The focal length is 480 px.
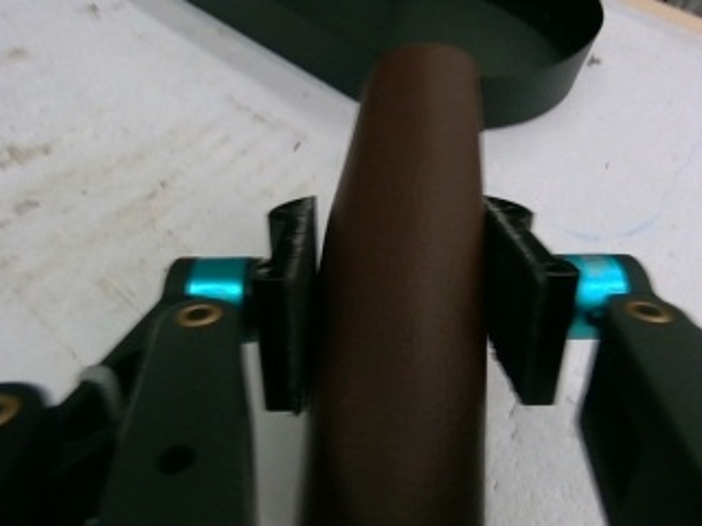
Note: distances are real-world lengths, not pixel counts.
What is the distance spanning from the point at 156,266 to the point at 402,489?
0.129m

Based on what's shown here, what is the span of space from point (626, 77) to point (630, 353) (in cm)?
24.8

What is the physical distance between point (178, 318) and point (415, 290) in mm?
41

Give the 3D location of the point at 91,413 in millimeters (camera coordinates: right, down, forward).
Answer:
(-35, 20, 64)

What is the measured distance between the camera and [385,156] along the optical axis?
0.105 meters

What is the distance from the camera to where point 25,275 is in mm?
166

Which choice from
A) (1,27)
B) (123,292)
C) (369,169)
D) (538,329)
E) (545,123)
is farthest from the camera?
(1,27)

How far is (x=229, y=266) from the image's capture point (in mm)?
87

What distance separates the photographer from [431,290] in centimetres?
8.7

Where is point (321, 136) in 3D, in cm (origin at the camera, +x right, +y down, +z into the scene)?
(-1.3, -5.7, 21.4)

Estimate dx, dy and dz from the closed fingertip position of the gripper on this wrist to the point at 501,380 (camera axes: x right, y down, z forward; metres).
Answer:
(0.038, 0.032, 0.041)

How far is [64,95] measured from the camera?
0.726ft

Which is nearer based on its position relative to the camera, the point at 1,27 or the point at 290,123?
the point at 290,123

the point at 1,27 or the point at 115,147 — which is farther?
the point at 1,27

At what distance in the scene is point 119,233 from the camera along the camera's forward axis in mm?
178

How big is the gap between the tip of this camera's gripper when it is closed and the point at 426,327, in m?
0.029

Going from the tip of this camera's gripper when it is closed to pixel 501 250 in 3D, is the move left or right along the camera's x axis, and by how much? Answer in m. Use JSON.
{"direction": "right", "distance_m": 0.019}

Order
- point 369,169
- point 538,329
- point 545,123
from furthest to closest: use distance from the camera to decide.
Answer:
point 545,123, point 369,169, point 538,329

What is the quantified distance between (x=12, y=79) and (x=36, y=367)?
0.156m

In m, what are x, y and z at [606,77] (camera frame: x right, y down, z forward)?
(0.139, -0.101, 0.255)

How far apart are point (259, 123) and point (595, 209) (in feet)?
0.495

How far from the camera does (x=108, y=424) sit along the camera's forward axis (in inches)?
2.53

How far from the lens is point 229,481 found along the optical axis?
47 mm

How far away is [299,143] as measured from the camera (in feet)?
0.693

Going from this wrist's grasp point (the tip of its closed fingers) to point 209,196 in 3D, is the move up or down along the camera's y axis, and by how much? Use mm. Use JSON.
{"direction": "up", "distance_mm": 33}

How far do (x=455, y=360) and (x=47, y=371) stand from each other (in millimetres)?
129

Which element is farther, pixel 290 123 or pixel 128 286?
pixel 290 123
